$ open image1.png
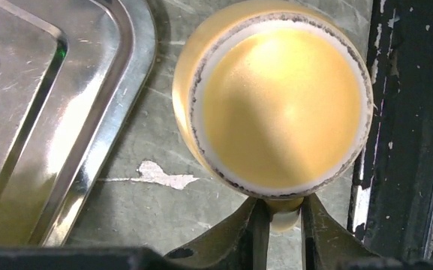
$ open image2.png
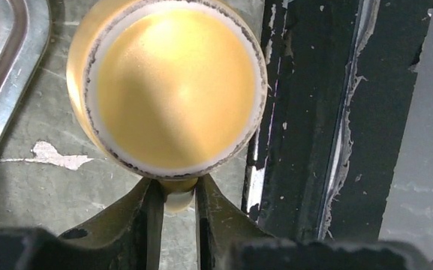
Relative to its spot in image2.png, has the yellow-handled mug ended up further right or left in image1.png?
Right
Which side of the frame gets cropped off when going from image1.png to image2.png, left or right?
Left
